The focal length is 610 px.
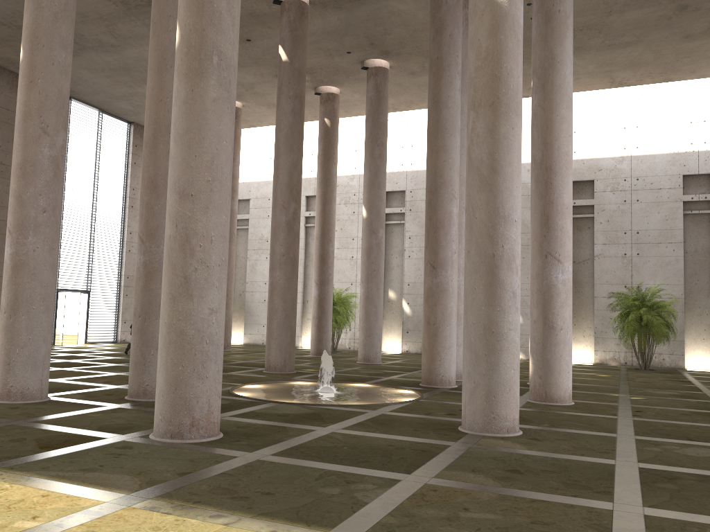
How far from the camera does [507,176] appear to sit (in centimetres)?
865

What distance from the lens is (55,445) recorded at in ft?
22.6

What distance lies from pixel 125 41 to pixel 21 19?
3.06 metres

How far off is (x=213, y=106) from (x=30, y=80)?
4586 millimetres

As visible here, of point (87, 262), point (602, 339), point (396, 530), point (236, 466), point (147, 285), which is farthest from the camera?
point (87, 262)

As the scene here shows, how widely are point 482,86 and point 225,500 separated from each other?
258 inches

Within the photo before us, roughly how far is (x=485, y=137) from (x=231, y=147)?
140 inches

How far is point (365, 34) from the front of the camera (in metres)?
19.5

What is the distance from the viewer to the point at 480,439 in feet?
26.4

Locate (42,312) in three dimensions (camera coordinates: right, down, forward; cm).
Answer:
(-515, 77, 1014)

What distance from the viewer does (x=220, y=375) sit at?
768 cm

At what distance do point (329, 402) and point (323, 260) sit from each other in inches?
506

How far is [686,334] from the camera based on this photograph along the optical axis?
23168mm

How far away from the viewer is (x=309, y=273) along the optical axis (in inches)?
1171

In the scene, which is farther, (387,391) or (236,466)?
(387,391)

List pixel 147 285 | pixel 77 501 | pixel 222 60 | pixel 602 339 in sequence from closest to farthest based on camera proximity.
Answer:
pixel 77 501 < pixel 222 60 < pixel 147 285 < pixel 602 339

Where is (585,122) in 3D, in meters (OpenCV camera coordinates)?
(9.41, -5.84, 25.09)

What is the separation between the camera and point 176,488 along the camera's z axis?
17.6 ft

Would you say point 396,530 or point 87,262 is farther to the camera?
point 87,262

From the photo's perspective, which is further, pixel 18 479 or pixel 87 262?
pixel 87 262

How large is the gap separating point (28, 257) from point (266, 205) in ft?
69.0

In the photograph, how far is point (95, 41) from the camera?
20651 millimetres

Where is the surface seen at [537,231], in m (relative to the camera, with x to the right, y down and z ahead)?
(3.62, -0.68, 12.19)
